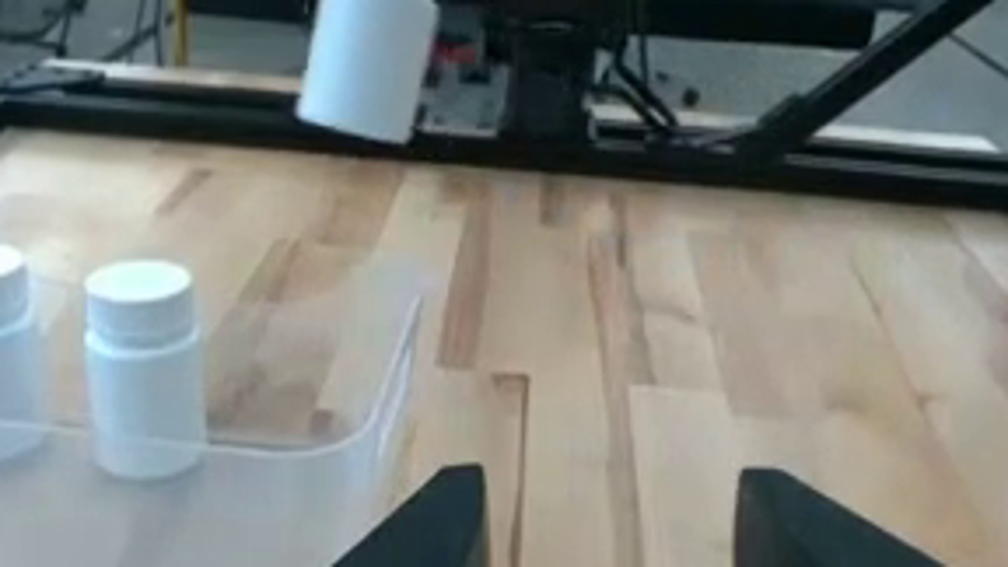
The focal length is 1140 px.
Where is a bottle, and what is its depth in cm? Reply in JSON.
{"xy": [141, 376], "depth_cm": 33.9}
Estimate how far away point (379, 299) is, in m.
0.545
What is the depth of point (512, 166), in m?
0.717
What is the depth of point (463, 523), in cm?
9.2
